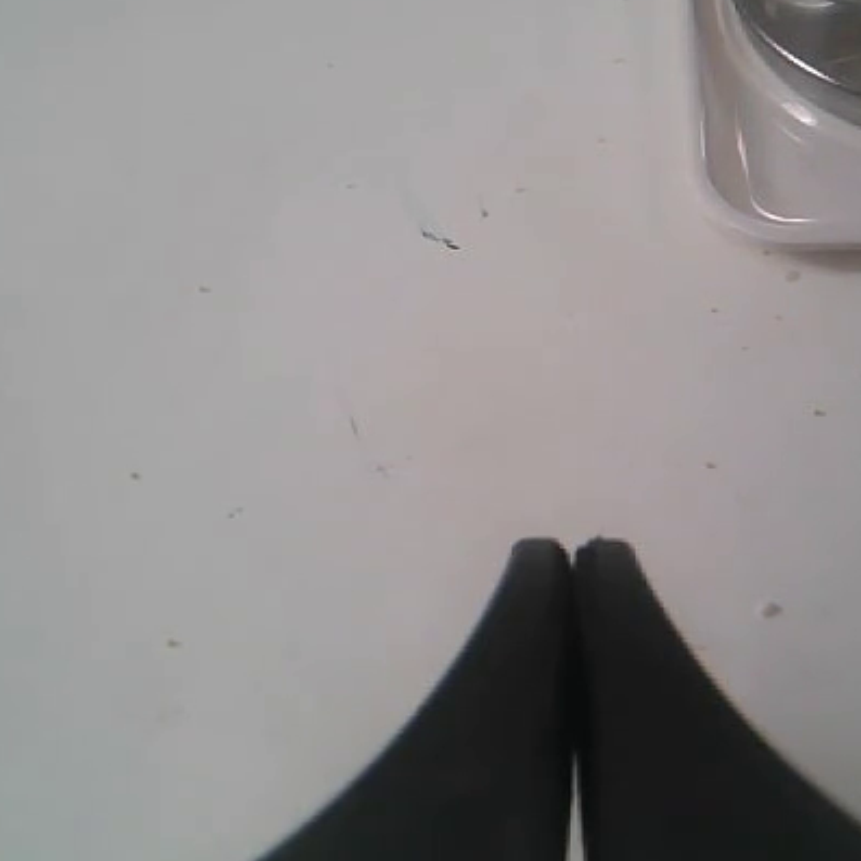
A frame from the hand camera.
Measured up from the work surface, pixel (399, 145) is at 0.0 cm.
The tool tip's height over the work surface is 10.3 cm.
